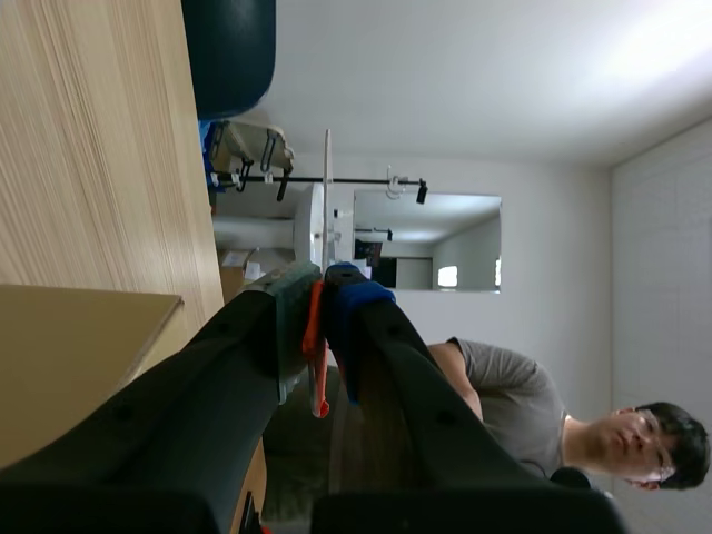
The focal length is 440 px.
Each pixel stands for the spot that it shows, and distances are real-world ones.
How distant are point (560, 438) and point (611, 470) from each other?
0.373 feet

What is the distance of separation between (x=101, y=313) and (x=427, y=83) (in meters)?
1.74

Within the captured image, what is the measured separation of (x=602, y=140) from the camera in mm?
2189

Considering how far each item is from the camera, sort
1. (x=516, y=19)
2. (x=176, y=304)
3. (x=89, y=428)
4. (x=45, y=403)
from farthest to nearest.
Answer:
(x=516, y=19) → (x=176, y=304) → (x=45, y=403) → (x=89, y=428)

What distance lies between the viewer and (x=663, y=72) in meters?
1.57

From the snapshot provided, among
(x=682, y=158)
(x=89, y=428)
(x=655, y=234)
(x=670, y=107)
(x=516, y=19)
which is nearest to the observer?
(x=89, y=428)

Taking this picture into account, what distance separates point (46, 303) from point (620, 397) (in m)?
2.86

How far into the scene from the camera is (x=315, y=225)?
2.23 m

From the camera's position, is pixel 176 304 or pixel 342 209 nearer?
pixel 176 304

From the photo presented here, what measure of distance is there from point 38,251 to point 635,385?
2.74 metres

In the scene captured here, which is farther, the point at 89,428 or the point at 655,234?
the point at 655,234

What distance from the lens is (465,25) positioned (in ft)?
4.46

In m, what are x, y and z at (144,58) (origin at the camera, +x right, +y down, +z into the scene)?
(-0.181, -0.170, 0.355)

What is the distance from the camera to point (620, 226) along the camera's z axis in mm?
2474

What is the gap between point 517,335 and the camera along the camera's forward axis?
8.340 feet

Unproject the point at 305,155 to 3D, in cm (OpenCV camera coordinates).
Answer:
(-32.8, -62.4, 248.6)

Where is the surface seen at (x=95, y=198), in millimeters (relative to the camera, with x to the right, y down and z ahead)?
(-184, -45, 296)

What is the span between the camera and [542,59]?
1.53 metres

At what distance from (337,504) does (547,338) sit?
2.75 m

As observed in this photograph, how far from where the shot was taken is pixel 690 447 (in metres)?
0.84

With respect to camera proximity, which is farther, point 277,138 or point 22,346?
point 277,138

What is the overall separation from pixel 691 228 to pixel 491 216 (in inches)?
39.21

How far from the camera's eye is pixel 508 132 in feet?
7.07
